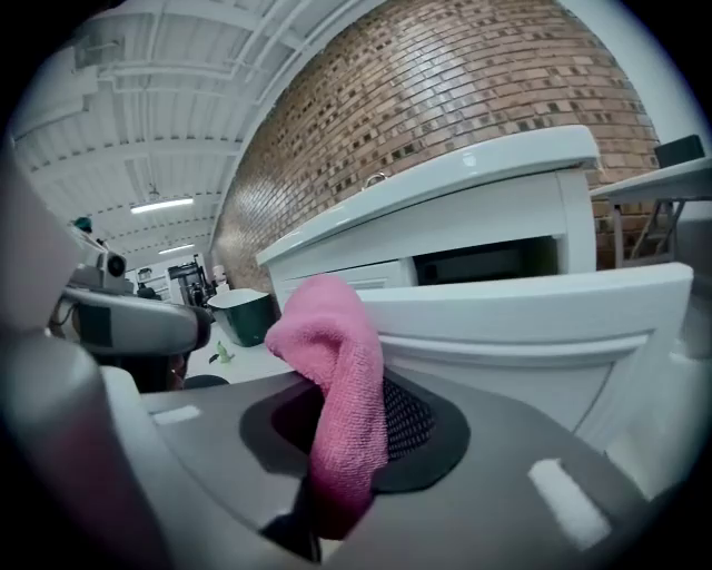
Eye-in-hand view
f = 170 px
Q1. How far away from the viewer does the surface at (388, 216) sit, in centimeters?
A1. The depth is 31.8 centimeters.

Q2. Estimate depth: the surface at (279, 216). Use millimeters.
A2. Looks like 1412 millimeters.

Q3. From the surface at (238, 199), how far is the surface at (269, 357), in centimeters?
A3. My estimate is 228.7 centimeters.

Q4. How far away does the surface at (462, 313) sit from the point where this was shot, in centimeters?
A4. Maybe 8.6 centimeters.

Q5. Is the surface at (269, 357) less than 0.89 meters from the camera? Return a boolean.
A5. false

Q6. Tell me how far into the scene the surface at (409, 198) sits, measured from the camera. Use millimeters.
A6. I'd estimate 254 millimeters.

